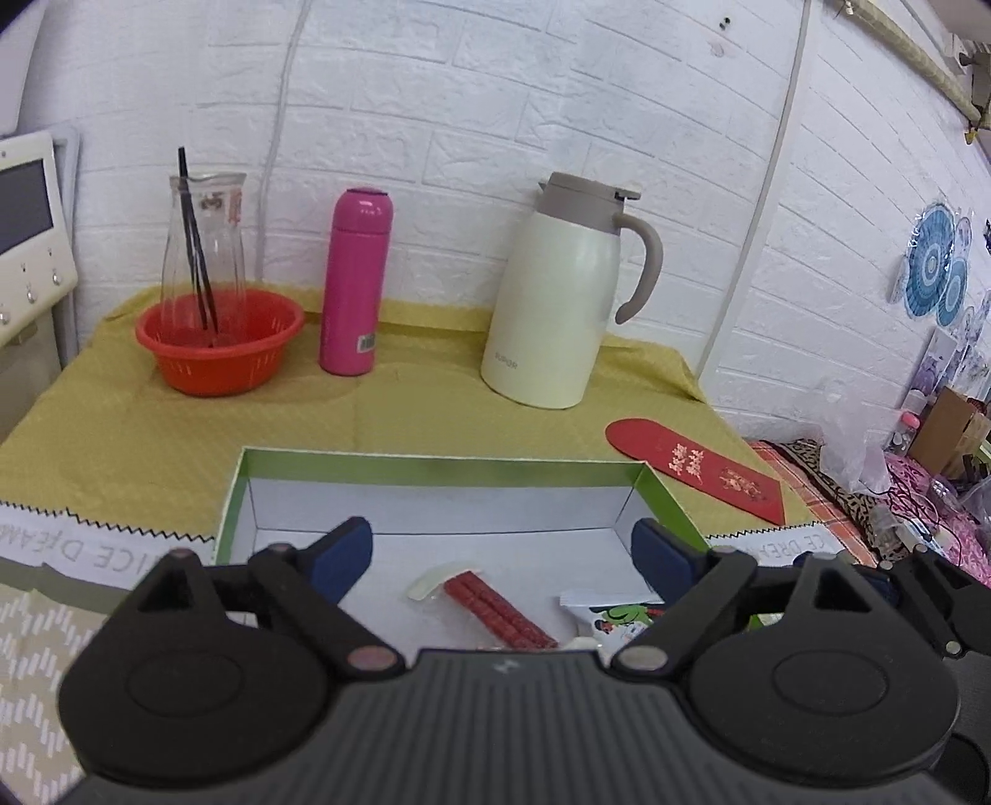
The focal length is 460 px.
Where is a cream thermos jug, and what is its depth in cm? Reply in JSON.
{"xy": [557, 303], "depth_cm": 48.1}
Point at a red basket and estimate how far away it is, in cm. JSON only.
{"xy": [217, 355], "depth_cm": 34.0}
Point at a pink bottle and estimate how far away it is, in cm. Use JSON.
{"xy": [353, 285], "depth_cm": 44.3}
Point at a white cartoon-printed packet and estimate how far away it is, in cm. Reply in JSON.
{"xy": [619, 613], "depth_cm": 25.8}
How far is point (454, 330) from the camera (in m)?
0.58
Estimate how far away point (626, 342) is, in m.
0.65
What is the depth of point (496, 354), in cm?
53.3
